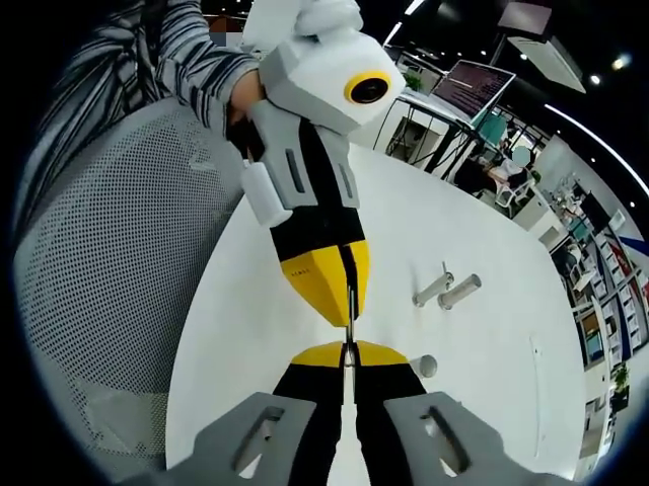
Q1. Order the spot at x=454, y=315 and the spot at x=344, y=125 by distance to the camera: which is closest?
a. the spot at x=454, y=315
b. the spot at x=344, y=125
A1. b

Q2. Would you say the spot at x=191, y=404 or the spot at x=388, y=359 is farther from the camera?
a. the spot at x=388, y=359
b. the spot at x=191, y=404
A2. b

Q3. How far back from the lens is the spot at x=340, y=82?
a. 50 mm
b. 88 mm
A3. b

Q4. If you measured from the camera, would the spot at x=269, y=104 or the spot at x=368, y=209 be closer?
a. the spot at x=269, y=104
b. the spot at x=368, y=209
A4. a

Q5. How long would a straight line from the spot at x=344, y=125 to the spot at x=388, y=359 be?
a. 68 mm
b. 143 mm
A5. b

